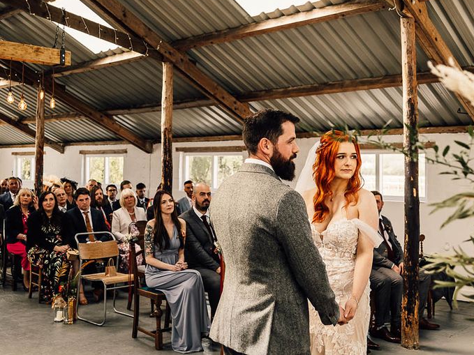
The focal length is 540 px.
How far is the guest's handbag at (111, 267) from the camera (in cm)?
623.8
